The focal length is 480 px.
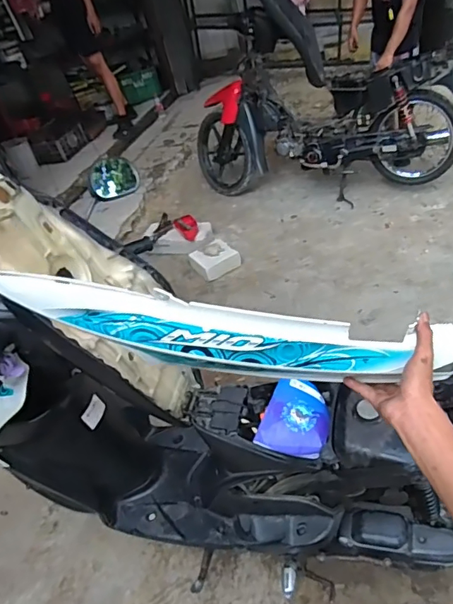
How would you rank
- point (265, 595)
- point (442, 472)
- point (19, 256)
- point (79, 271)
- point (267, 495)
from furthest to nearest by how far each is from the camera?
point (265, 595) → point (267, 495) → point (79, 271) → point (19, 256) → point (442, 472)

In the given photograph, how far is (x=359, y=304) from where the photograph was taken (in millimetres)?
2277

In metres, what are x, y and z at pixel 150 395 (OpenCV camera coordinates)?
(-0.154, 0.206, 1.050)

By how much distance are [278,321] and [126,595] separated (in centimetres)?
128.6

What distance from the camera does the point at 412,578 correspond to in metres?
1.31

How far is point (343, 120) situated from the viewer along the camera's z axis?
2.71 metres

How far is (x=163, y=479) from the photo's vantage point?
1.49 meters

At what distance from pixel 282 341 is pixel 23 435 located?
0.87 metres

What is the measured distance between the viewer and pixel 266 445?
3.473 feet

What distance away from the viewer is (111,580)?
150.4 centimetres

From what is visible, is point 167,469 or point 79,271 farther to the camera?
point 167,469

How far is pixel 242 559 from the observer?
1468 millimetres

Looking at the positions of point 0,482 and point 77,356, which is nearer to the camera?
point 77,356

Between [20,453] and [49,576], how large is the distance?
0.59 metres

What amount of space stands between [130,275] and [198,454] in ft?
2.28

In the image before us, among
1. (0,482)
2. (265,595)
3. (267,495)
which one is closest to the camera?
(267,495)

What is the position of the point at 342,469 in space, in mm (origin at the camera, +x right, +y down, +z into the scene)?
(258, 369, 1003)

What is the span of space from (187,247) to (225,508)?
166.8 cm

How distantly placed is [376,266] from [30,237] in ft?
6.28

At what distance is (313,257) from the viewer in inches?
101.25

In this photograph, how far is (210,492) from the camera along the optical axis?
1373 millimetres

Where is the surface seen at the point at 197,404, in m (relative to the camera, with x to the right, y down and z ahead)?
(-0.061, 0.252, 1.172)

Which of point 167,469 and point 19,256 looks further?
point 167,469
